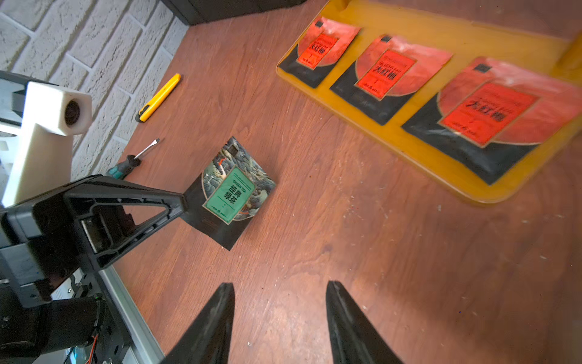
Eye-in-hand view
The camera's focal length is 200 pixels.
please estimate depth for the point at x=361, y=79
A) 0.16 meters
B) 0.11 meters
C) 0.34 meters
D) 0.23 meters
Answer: D
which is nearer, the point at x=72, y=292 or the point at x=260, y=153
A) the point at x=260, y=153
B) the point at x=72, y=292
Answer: A
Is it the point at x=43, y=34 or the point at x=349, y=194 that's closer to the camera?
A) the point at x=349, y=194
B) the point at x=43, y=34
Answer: A
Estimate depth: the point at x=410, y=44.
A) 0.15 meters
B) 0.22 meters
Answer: B
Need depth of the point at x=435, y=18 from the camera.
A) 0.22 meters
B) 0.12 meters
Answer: A
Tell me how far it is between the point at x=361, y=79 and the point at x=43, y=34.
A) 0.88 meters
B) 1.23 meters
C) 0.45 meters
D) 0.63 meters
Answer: D
